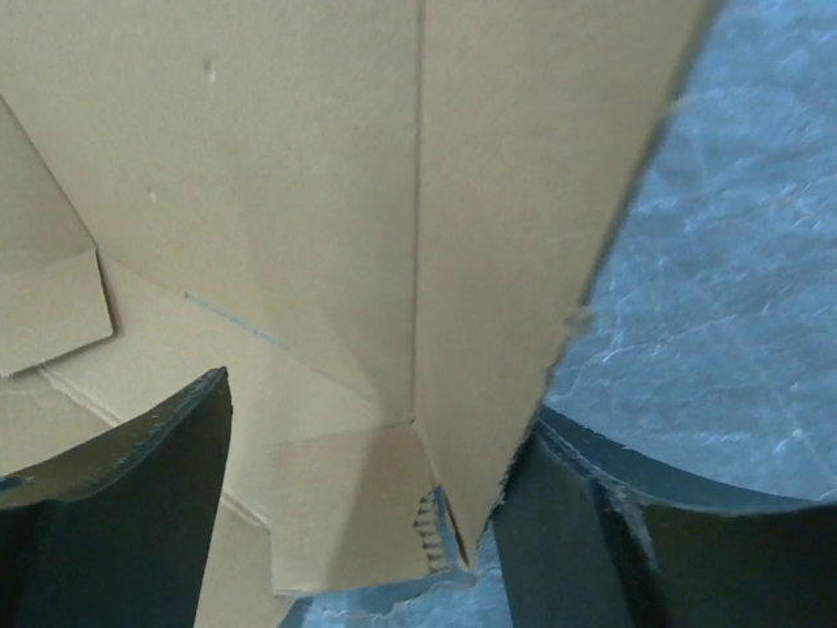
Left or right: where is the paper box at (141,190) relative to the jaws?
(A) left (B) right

A

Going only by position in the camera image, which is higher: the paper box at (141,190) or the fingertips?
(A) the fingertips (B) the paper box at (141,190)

B

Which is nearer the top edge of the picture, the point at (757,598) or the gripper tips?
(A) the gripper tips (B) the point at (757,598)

A

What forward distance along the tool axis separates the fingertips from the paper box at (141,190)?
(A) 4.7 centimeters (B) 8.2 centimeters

B

